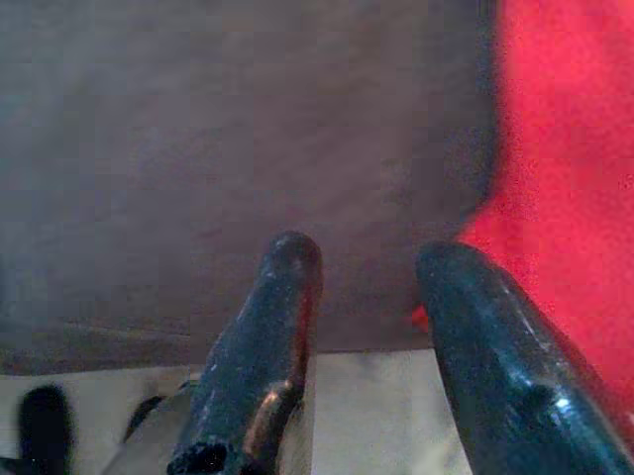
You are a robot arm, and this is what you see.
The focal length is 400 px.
[INFO] distant one of the surface at [275, 286], the surface at [286, 239]: The surface at [286, 239]
[INFO] measured depth of the surface at [243, 76]: 0.232 m
[INFO] the surface at [198, 71] distance from lens: 0.233 m
[INFO] sensor-to-surface at [176, 80] distance: 0.234 m
[INFO] the surface at [303, 284] z distance from camera: 0.077 m
[INFO] dist the surface at [275, 286] to the surface at [198, 71]: 0.200 m
[INFO] the surface at [280, 64] camera depth: 0.231 m
[INFO] the surface at [303, 284]–the surface at [280, 64] distance: 0.189 m
